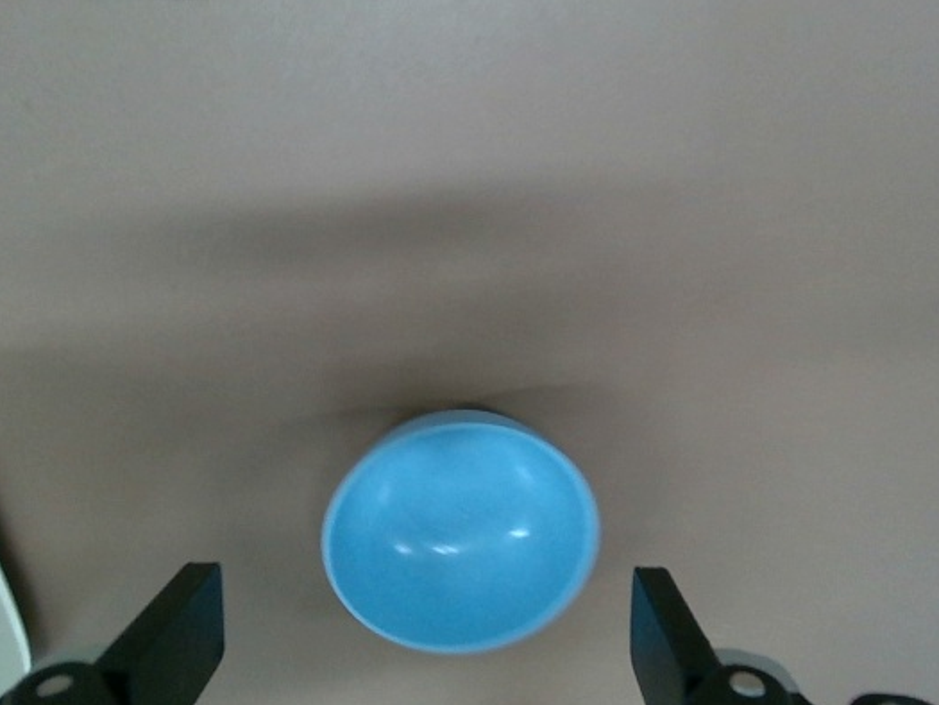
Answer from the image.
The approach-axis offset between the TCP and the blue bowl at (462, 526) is 21.9 cm.
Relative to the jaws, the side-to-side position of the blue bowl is 0.3 cm to the right.
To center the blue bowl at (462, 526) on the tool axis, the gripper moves 0.3 cm to the right and 7.4 cm down.
